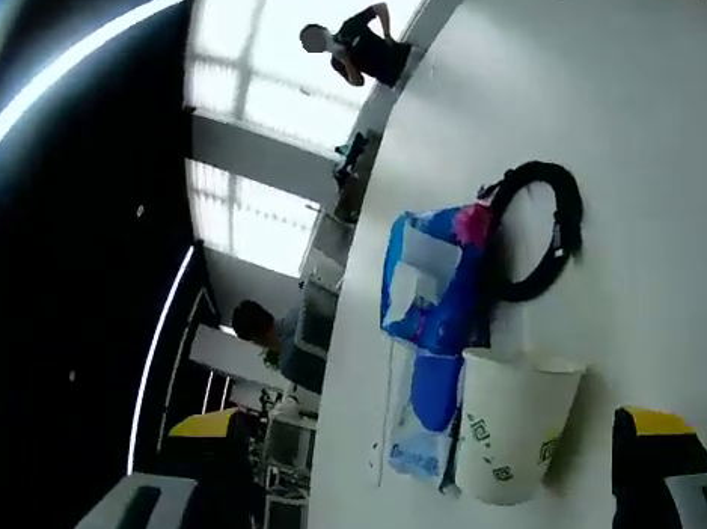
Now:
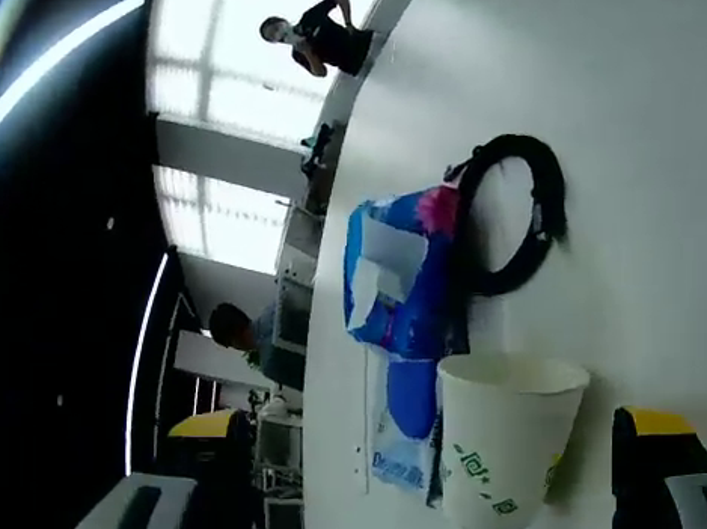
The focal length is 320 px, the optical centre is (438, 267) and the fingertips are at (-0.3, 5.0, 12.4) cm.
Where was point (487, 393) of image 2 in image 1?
[497, 368]
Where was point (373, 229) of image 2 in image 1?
[413, 238]
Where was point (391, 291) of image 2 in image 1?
[426, 293]
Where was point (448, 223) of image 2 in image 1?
[479, 237]
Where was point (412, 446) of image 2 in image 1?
[430, 438]
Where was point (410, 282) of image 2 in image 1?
[444, 286]
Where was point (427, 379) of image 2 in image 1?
[451, 374]
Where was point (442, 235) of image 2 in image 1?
[474, 247]
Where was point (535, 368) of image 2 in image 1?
[543, 360]
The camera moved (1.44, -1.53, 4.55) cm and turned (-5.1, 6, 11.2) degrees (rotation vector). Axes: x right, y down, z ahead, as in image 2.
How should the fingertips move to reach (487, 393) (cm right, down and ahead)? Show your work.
Match in image 1: (497, 368)
Lens distortion: small
Corrected for the turn = (497, 368) rotated by (5.1, -6, -11.2) degrees = (477, 327)
Shift in y = 327 - 393 = -66 px
Pixels from centre = 327 - 267 = 60 px
Depth = (focal length * move down - pixels from centre * move ahead) / shift = (320 * (-1.53) - 60 * 4.55) / (-66) = (-489.6 - 273) / (-66) = -762.6 / (-66) = 11.6 cm
Right of the camera: about 1.9 cm
Down from the camera: about 4.9 cm
Offset = (right, down, depth) - fingertips = (1.9, 4.9, 11.6) - (-0.3, 5.0, 12.4) = (2.2, -0.1, -0.8) cm
Between the fingers? maybe
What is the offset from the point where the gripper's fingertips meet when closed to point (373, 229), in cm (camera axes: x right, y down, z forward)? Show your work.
Match in image 1: (413, 238)
Lens distortion: too large to triangulate
Estimated depth: about 24.5 cm
Right of the camera = (x - centre x) * depth / focal length = (373 - 438) * 24.5 / 320 = -5.0 cm
Down from the camera = (y - centre y) * depth / focal length = (229 - 267) * 24.5 / 320 = -2.9 cm
Offset = (right, down, depth) - fingertips = (-5.0, -2.9, 24.5) - (-0.3, 5.0, 12.4) = (-4.7, -7.9, 12.1) cm
Between the fingers? no
